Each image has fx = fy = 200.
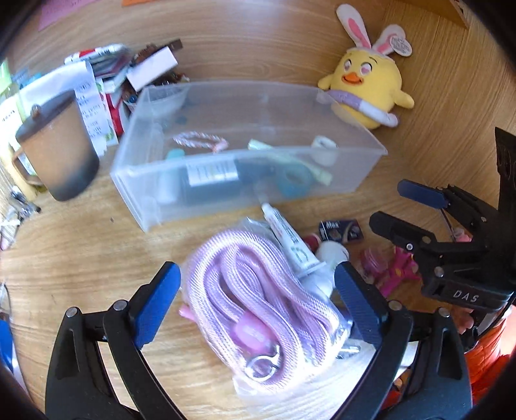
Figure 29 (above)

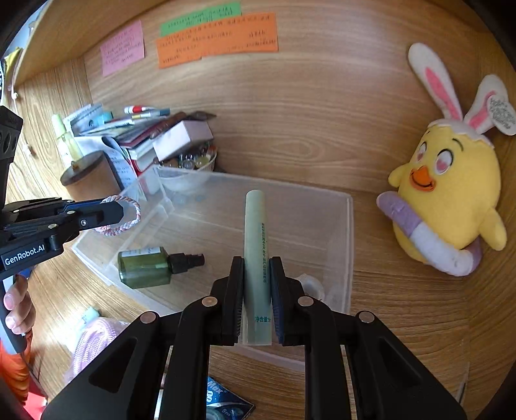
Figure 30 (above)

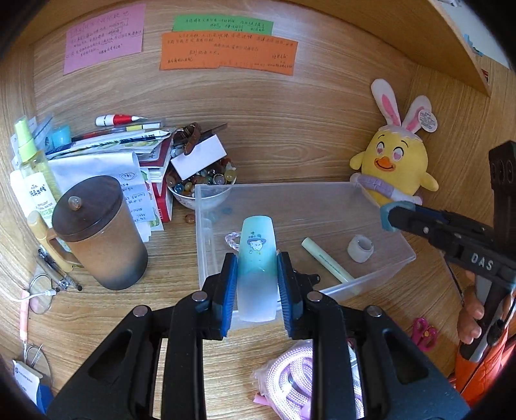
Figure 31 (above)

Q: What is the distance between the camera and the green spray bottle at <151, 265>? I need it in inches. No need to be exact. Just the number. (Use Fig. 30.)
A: 7
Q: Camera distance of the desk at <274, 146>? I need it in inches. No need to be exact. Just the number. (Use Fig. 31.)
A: 14
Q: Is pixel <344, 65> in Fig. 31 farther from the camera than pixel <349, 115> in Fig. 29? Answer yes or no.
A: Yes
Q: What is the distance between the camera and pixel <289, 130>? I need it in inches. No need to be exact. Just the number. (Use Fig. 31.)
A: 14
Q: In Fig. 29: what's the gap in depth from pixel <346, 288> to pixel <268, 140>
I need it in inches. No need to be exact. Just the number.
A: 7
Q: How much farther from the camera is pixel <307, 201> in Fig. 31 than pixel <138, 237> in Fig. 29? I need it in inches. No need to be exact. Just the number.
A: 5
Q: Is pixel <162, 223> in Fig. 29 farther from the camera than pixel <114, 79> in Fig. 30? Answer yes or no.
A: No
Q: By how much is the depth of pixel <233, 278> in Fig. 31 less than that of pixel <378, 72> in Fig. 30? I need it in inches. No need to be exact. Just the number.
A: 3
